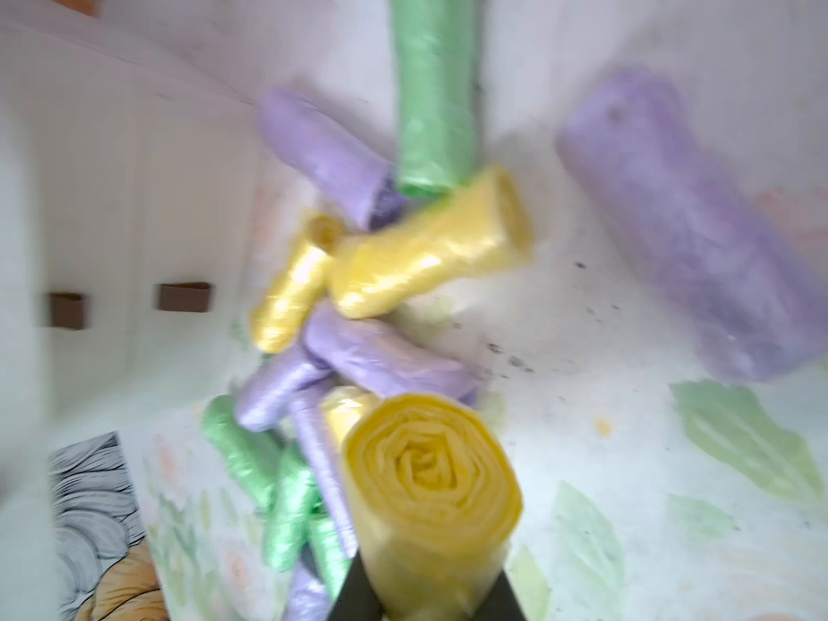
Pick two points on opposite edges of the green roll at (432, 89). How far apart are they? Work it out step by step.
True size ≈ 3.4 cm
Opposite edges: (398, 89), (475, 89)
Apparent size = 475 - 398 = 77 px
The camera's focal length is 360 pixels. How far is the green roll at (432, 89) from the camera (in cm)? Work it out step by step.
Distance = focal length × true size / apparent size = 360 × 3.4 / 77 = 15.9 cm
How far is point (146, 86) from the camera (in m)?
0.199
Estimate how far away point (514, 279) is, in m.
0.174
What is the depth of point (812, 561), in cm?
12.8
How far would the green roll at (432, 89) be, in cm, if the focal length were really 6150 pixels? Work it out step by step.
Distance = focal length × true size / apparent size = 6150 × 3.4 / 77 = 271.6 cm
